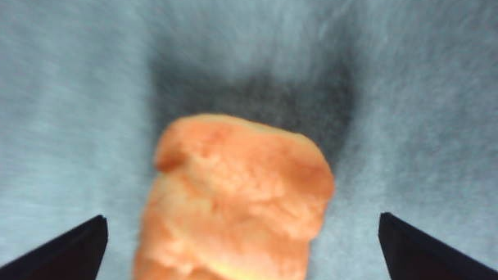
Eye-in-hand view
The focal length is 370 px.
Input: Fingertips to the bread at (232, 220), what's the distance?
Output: Approximately 0.7in.
